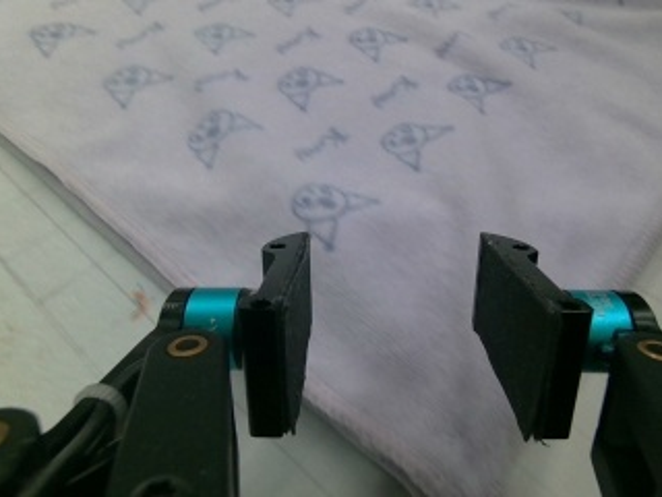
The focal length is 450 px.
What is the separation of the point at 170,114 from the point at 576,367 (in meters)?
0.191

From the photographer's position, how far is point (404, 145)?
0.642ft

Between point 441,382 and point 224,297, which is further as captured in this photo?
point 441,382

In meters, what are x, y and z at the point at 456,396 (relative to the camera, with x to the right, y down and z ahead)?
(0.037, 0.044, 0.130)

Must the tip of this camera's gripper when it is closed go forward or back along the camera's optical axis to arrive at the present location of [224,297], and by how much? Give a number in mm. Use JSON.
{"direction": "back", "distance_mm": 31}

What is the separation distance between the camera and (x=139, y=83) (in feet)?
0.712

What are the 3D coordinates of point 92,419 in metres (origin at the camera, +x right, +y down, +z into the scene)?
(-0.032, 0.023, 0.062)

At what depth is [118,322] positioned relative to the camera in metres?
0.144

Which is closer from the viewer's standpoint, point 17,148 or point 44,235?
point 44,235

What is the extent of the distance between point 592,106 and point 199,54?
7.86 inches

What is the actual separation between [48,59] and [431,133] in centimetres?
19.1

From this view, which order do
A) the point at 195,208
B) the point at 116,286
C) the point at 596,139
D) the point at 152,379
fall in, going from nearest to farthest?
the point at 152,379
the point at 116,286
the point at 195,208
the point at 596,139

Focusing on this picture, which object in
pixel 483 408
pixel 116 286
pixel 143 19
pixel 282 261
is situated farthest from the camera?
pixel 143 19

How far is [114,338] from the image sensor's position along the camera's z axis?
14.1cm

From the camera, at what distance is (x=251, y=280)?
154 mm

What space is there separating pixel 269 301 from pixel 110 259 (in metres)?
0.105

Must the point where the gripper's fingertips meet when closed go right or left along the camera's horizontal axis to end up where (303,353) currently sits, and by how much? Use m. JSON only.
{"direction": "left", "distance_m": 0.020}

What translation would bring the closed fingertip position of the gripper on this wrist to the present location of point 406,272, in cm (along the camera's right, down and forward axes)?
(1.2, 0.1, 4.4)

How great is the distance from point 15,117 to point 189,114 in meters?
0.074

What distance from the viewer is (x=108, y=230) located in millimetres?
165

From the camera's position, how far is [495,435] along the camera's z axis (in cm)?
12.4

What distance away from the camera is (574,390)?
0.233ft

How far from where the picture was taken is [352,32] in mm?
250

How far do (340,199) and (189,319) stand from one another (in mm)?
105

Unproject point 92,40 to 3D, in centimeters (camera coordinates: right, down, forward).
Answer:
(-12.4, -10.8, 23.7)

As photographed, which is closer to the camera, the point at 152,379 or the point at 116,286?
the point at 152,379

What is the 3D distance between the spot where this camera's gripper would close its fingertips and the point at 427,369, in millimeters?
40
